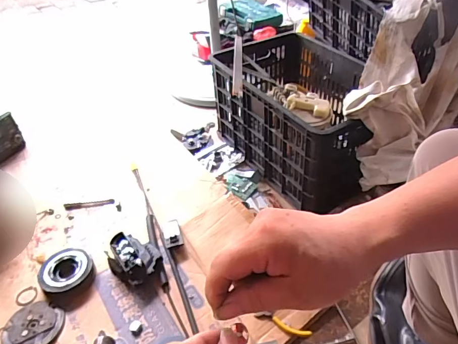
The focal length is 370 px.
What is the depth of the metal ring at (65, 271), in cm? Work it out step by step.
Endpoints: (38, 271), (92, 271)
Physical span ≈ 11.5 cm
Apparent span = 92 − 38 = 54 px
Distance from the camera = focal length × physical span ÷ apparent span = 370 × 11.5 ÷ 54 = 78.8 cm
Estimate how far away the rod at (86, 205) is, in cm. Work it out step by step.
Endpoints: (64, 207), (115, 202)
Physical span ≈ 13.5 cm
Apparent span = √((115 − 64)² + (207 − 202)²) = 51 px
Distance from the camera = focal length × physical span ÷ apparent span = 370 × 13.5 ÷ 51 = 97.9 cm
